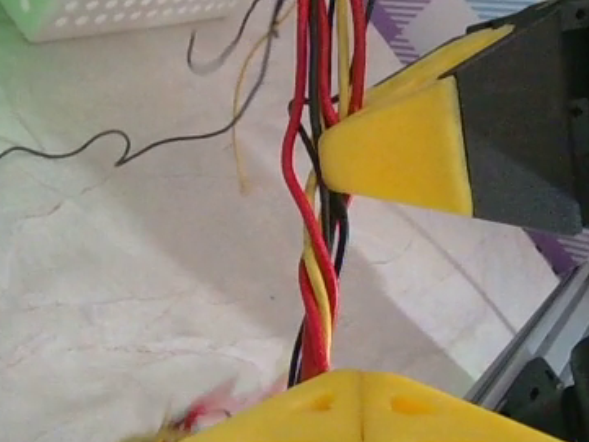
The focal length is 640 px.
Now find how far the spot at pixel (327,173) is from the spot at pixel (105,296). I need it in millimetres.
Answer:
225 mm.
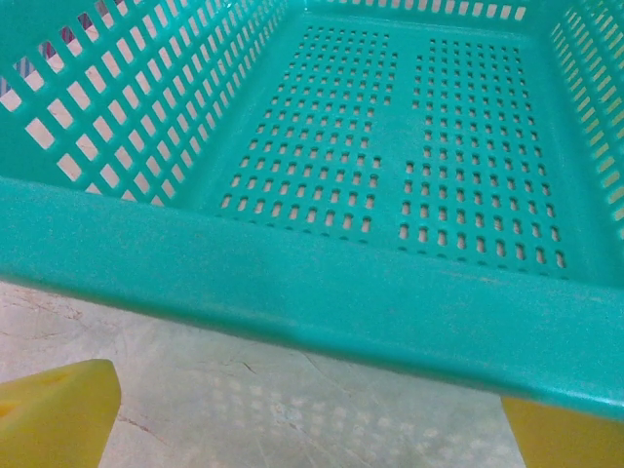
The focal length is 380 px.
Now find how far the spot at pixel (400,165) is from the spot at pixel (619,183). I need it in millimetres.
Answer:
104 mm.
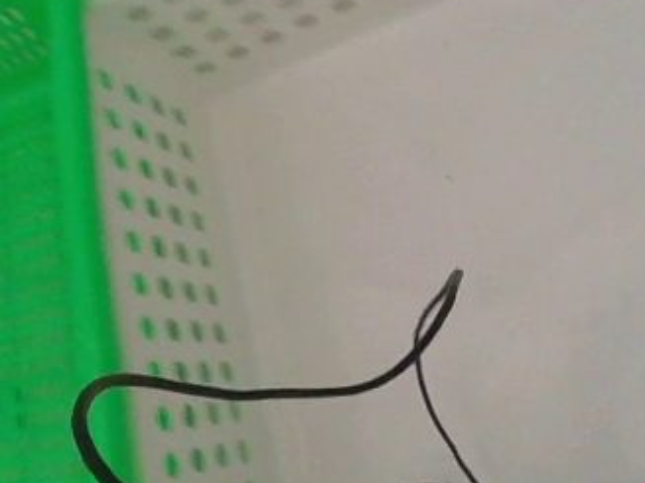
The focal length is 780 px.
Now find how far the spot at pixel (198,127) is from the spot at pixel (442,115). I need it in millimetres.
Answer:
97 mm.
